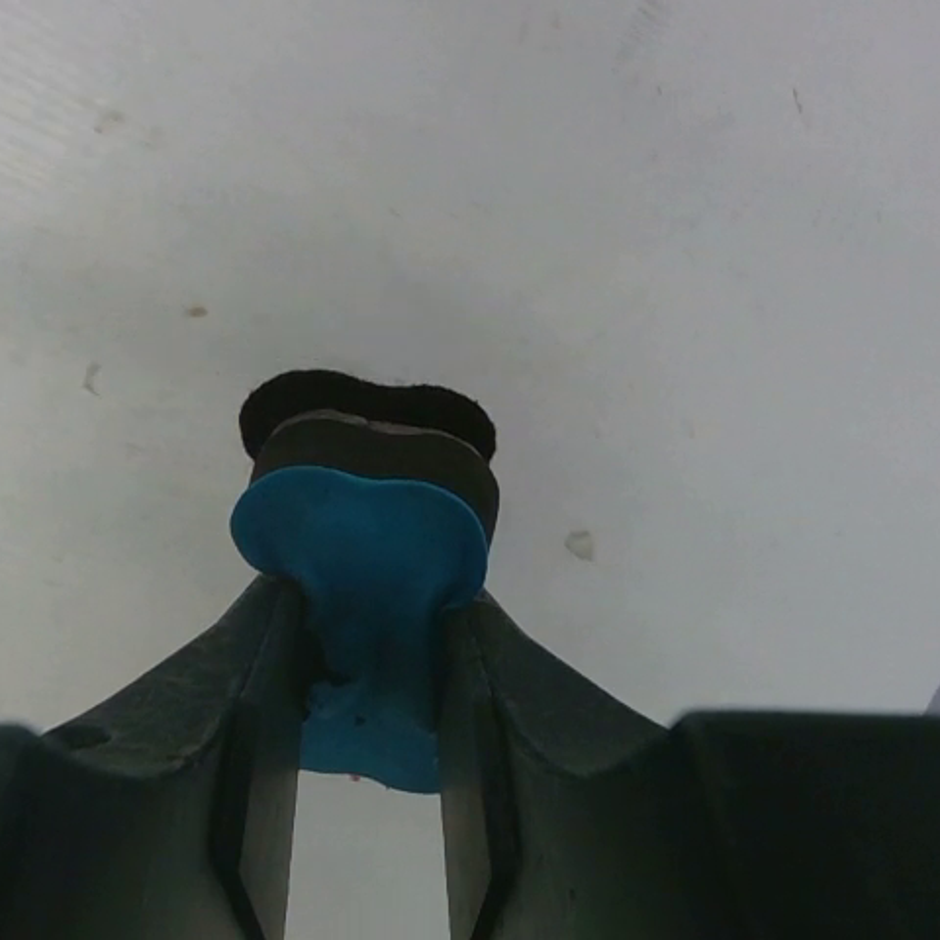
Estimate the distance from the fingertips to the small blue eraser at (365, 553). [mm] Format: JSON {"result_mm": 33}
